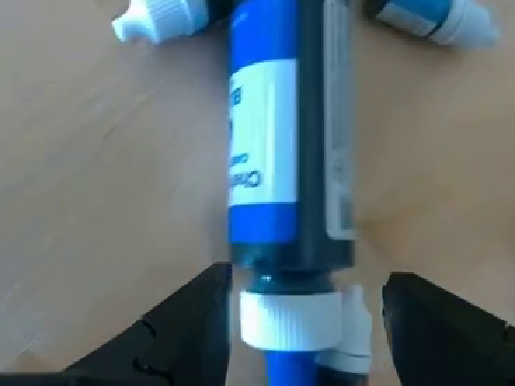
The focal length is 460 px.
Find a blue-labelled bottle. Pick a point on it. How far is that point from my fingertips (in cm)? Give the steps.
Where the fingertips would meet: at (314, 286), depth ≈ 11.0 cm
Blue-labelled bottle: at (291, 232), depth ≈ 11.1 cm
Ahead = object depth - fingertip depth = 11.1 - 11.0 = 0.1 cm
Right of the fingertips ≈ -0.5 cm
Down from the fingertips ≈ -1.3 cm
Total distance = √(ahead² + right² + down²) = √(0.1² + (-0.5)² + (-1.3)²) = 1.4 cm
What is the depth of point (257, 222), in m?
0.114
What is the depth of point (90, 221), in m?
0.129
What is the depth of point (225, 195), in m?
0.140
